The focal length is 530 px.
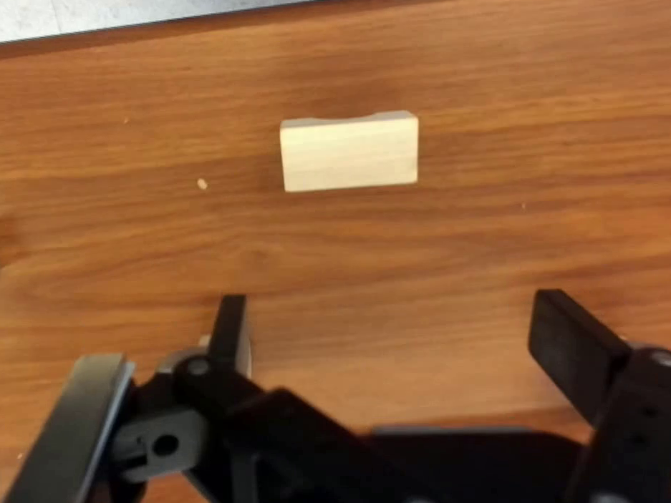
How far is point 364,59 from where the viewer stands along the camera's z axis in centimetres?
25.8

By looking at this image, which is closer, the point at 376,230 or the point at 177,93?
the point at 177,93

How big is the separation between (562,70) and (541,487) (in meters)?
0.235

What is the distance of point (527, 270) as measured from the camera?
0.303 meters

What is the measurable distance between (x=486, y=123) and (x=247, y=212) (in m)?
0.132

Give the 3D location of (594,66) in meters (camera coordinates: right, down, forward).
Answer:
(0.126, -0.091, 0.266)

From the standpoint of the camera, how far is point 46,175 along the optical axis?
0.267m

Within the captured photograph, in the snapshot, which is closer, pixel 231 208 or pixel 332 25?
pixel 332 25

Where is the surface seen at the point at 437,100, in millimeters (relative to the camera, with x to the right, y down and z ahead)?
(51, -76, 267)

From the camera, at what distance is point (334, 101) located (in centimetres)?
26.3

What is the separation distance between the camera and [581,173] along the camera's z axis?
286mm

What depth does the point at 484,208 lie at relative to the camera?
0.288m

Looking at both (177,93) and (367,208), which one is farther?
(367,208)

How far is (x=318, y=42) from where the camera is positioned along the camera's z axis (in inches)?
10.00

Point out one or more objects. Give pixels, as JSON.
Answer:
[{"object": "block", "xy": [349, 154]}]

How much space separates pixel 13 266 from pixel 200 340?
0.113 meters

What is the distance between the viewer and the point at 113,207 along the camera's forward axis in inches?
10.82

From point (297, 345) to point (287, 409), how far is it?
0.733ft
